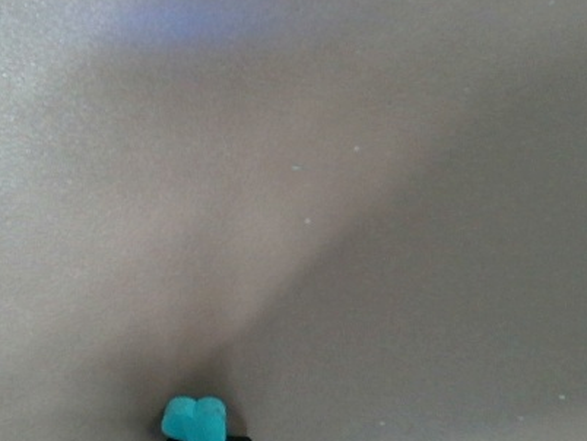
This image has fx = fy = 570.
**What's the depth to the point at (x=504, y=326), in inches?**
Approximately 6.1 in.

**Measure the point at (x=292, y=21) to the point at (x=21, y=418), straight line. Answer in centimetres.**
roughly 12.1 cm

